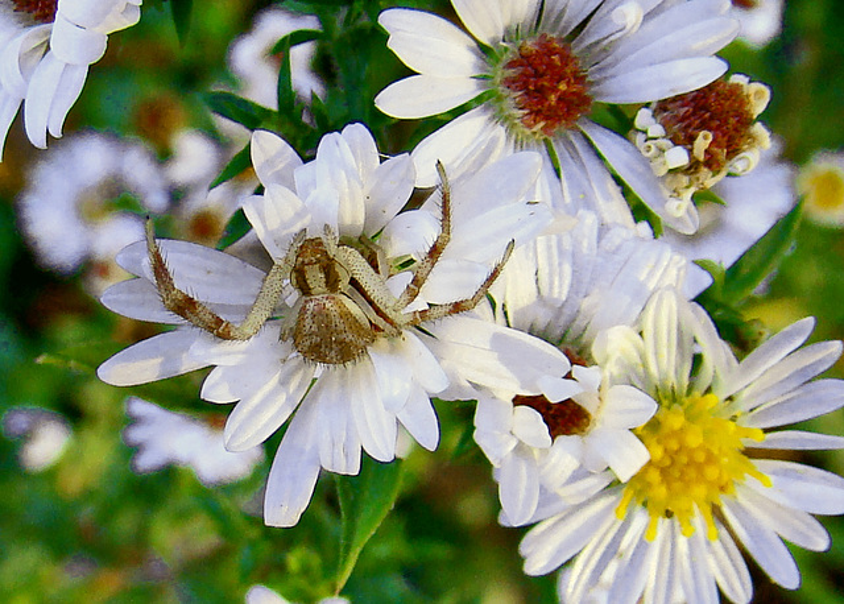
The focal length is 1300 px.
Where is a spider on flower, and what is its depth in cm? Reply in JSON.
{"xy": [329, 294], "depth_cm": 5.2}
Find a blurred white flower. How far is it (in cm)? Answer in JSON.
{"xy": [89, 203], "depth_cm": 9.1}
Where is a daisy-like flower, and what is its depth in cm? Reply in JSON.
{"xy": [364, 330], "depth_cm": 5.2}
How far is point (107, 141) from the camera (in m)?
0.09
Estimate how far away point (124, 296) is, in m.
0.05
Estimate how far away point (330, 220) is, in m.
0.05
